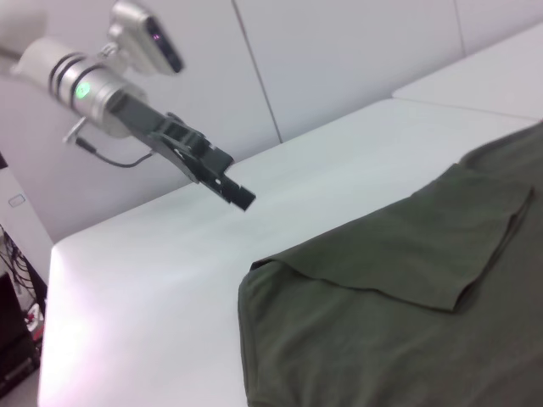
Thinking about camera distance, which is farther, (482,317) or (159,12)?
(159,12)

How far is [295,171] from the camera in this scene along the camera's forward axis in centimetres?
70.8

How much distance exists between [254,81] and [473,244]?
0.503m

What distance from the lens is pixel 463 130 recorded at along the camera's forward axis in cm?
65.3

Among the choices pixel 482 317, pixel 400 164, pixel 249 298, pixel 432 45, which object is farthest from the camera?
pixel 432 45

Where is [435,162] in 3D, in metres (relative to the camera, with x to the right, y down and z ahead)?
(0.182, -0.048, 0.592)

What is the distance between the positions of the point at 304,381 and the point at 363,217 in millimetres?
212

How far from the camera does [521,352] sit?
1.017 ft

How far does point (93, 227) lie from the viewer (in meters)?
0.760

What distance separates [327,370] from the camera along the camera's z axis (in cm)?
34.2

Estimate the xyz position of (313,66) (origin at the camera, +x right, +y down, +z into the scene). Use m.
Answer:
(0.061, -0.229, 0.856)

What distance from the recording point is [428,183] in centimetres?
55.0

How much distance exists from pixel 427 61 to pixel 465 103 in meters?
0.232

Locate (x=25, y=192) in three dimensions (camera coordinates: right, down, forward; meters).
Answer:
(-0.355, -0.016, 0.734)

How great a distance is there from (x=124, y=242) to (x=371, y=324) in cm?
39.8

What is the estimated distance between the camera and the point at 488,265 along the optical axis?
391 mm

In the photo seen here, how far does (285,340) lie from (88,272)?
327mm

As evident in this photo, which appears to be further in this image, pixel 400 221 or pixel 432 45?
pixel 432 45

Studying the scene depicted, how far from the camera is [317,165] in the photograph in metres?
0.703

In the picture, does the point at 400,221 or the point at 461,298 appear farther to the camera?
the point at 400,221

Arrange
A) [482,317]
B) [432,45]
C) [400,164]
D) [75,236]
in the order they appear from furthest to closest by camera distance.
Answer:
[432,45], [75,236], [400,164], [482,317]

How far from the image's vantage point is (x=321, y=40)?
848mm

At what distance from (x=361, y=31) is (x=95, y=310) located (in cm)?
62.1
